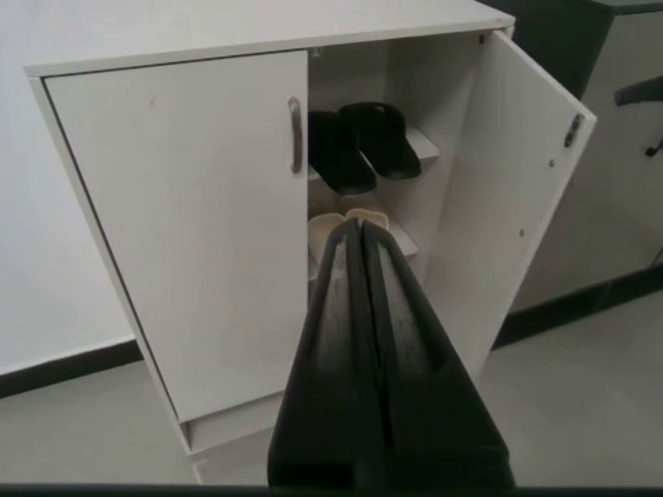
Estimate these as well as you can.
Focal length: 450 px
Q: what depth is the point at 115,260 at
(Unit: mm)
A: 578 millimetres
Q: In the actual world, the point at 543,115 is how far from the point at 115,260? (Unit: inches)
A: 22.4 inches
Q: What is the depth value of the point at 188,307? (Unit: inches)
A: 26.9 inches
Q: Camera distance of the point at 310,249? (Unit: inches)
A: 35.0 inches
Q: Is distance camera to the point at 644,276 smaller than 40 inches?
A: no
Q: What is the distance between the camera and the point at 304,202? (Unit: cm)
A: 64.1 centimetres
